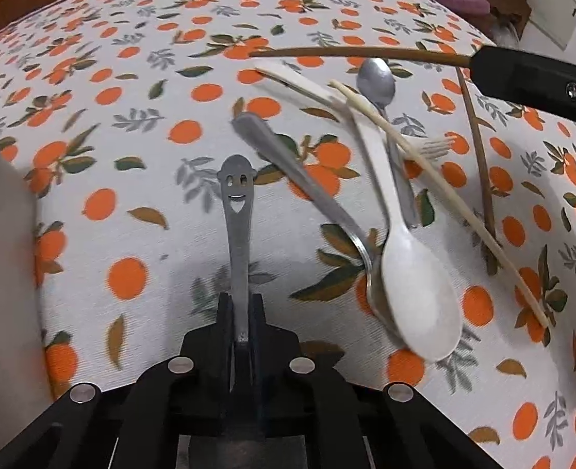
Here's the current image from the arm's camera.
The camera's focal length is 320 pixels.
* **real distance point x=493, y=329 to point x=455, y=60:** 0.126 meters.
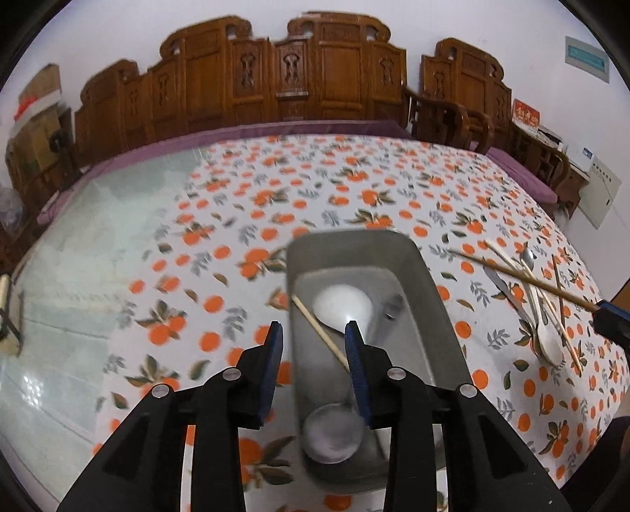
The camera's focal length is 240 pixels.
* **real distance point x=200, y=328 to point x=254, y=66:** 1.255 meters.
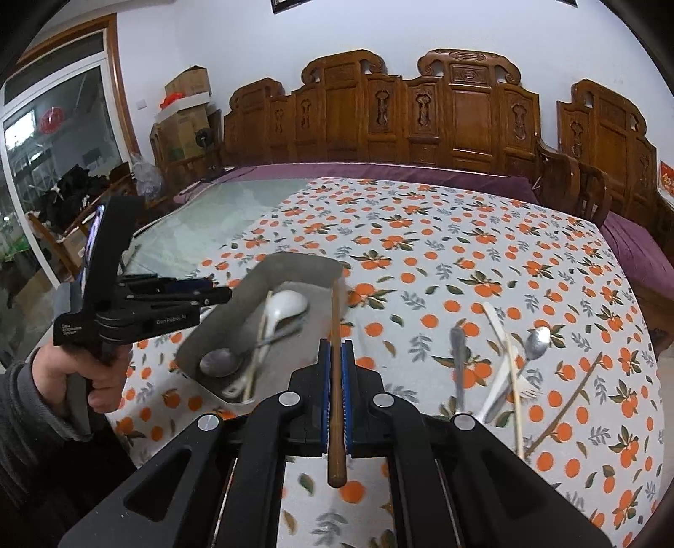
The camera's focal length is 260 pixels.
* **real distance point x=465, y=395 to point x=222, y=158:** 2.208 meters.
